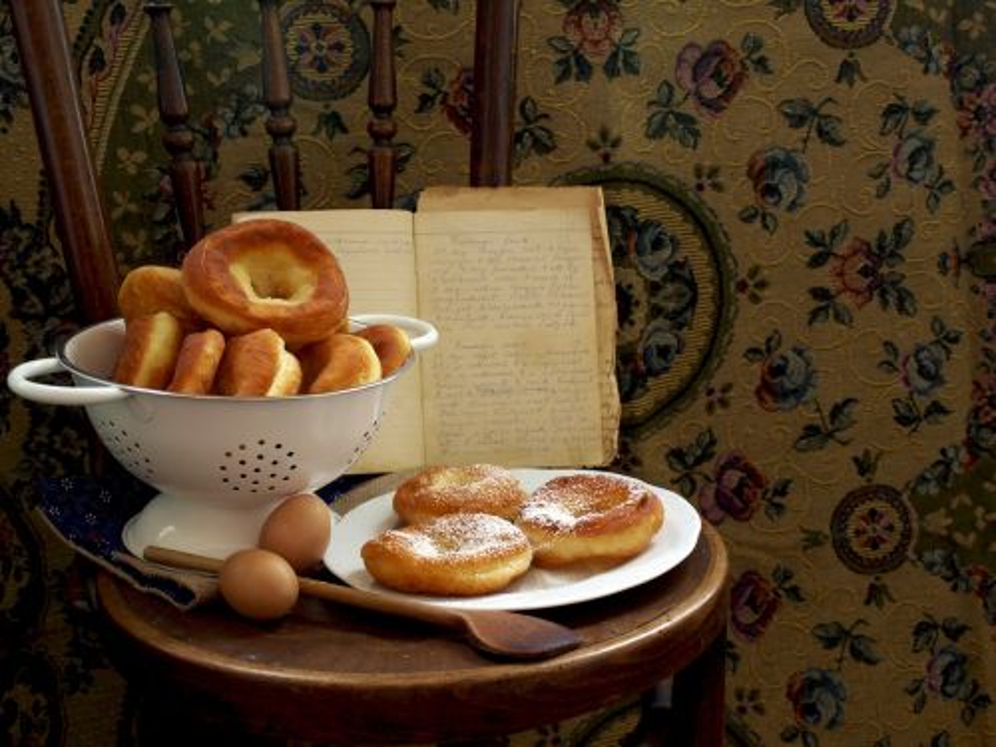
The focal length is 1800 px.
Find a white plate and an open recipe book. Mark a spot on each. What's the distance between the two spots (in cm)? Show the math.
White plate: at (536, 578), depth ≈ 114.2 cm
Open recipe book: at (491, 323), depth ≈ 139.4 cm
Difference across the image ≈ 17.2 cm
Depth difference = 139.4 - 114.2 = 25.2 cm
Total distance = √(difference across the image² + depth difference²) = √(17.2² + 25.2²) = 30.5 cm
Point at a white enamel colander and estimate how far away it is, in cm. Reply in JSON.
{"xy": [212, 439], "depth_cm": 111.0}
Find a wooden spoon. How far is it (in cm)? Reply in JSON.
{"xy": [451, 618], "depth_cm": 106.8}
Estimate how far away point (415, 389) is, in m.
1.379
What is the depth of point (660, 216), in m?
1.624
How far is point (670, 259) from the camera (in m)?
1.634
